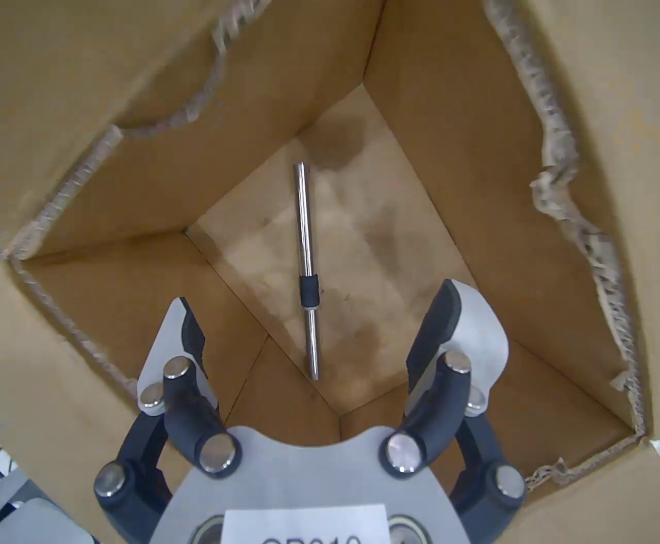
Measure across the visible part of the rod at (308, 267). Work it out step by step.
Actual size ~ 23.3 cm
Opposite edges: (302, 162), (315, 380)
Size in the image = sqrt((315 - 302)**2 + (380 - 162)**2) = 218 px
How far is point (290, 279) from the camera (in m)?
0.267
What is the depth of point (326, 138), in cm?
22.7
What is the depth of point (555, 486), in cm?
13.7
